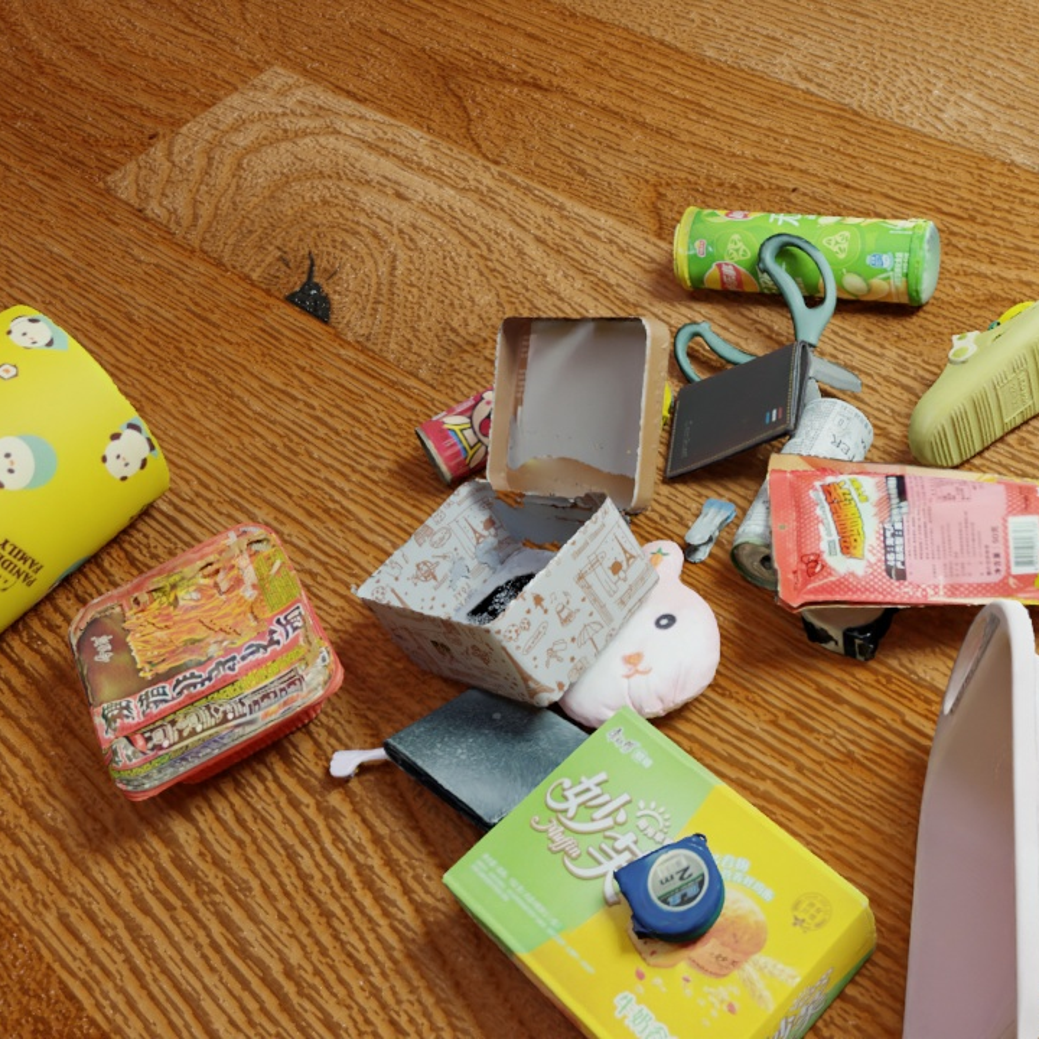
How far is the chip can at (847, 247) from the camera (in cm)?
112.4
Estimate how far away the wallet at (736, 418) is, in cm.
102.8
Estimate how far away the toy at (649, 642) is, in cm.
92.7
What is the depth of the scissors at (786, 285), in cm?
107.2
